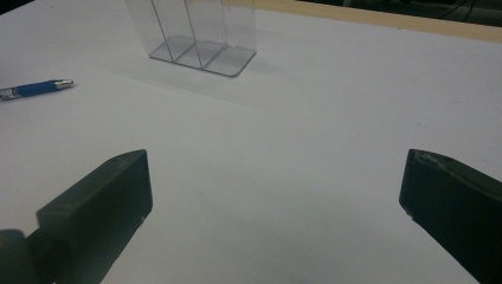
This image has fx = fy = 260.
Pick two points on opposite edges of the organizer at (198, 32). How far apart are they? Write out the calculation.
Actual size ≈ 13.2 cm
Edges: (141, 38), (255, 38)
Size in the image = 255 - 141 = 114 px
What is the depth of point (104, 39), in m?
0.358
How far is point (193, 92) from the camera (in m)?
0.268
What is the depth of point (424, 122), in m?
0.223
